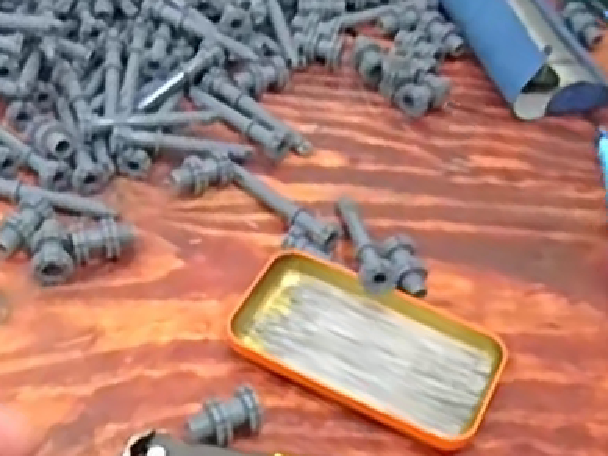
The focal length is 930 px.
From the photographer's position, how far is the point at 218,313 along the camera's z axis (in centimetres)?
54.7

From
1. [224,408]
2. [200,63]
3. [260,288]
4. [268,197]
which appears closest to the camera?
[224,408]

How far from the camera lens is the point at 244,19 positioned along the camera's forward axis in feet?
2.318

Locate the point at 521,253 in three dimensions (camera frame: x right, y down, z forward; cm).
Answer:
(13.9, 1.6, 60.4)

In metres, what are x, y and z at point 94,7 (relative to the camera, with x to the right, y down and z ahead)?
(-0.160, -0.169, 0.707)

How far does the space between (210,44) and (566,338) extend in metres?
0.328

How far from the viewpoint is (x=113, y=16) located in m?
0.706

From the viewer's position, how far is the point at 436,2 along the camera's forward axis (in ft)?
2.523

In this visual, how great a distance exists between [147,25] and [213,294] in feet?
0.789

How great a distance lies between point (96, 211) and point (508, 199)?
0.900ft

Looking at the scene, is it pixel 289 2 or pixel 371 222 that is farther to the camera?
pixel 289 2

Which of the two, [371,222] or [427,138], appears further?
[427,138]

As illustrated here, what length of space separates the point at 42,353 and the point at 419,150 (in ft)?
0.969

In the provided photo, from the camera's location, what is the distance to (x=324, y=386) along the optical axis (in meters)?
0.517

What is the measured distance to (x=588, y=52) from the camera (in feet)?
2.474

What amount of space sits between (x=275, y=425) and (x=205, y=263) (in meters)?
0.124

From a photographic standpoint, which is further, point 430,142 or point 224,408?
point 430,142

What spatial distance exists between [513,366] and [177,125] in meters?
0.277

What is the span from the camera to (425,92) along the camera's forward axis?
2.241 ft

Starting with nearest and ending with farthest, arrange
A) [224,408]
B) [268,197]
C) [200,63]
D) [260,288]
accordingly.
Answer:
[224,408] → [260,288] → [268,197] → [200,63]

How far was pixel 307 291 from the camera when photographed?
54.9cm

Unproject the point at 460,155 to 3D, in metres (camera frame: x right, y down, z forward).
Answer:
(0.110, -0.051, 0.659)

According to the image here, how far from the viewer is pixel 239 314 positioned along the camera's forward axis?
532 mm
